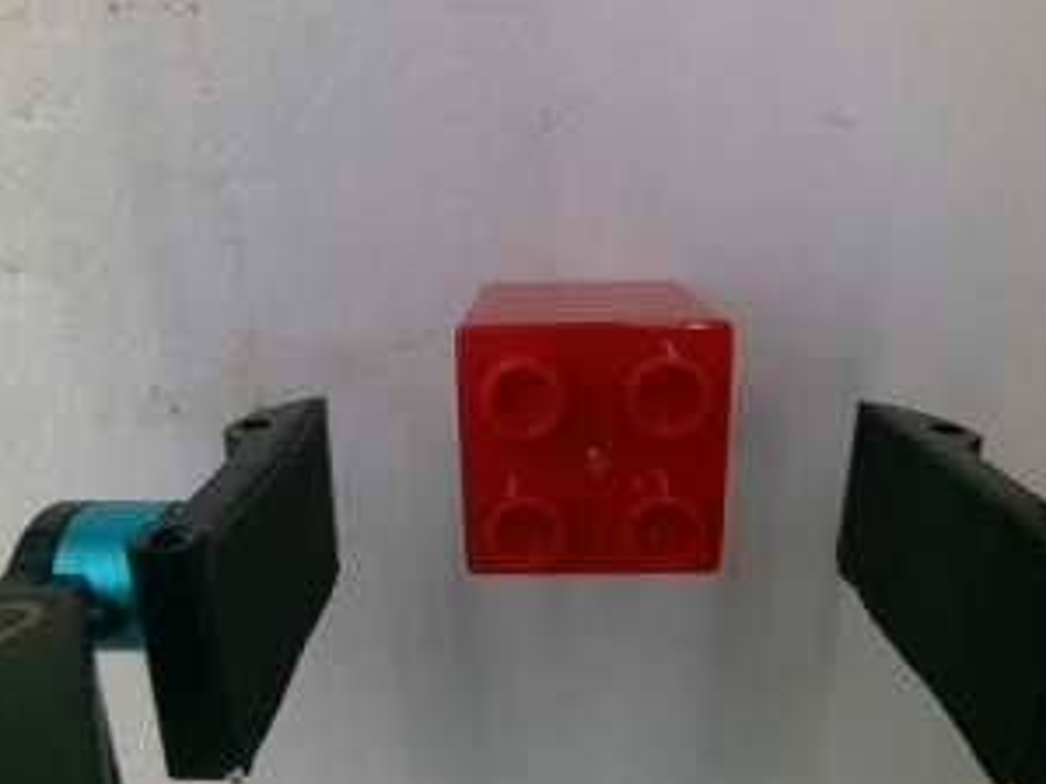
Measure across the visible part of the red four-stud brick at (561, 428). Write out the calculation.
Real size ≈ 3.1 cm
Endpoints: (460, 428), (729, 428)
Apparent size = 729 - 460 = 269 px
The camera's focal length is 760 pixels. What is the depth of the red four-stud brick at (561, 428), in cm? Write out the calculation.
Distance = focal length × real size / apparent size = 760 × 3.1 / 269 = 8.8 cm
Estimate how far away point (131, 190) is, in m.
0.123
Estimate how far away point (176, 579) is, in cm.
6.6
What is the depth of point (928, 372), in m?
0.124
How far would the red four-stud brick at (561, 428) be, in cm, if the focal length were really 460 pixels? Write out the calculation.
Distance = focal length × real size / apparent size = 460 × 3.1 / 269 = 5.3 cm
